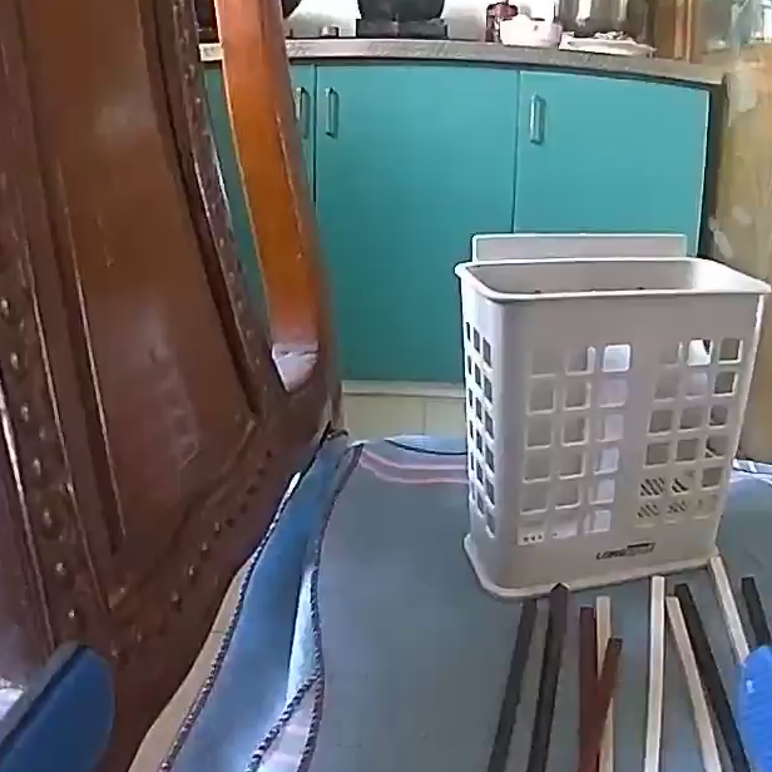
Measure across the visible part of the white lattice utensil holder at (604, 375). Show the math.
True size: about 15.3 cm
Opposite edges: (611, 255), (623, 579)
Size in the image = sqrt((623 - 611)^2 + (579 - 255)^2) = 324 px
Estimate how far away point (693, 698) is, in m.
0.292
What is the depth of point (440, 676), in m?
0.308
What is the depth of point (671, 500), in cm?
34.1
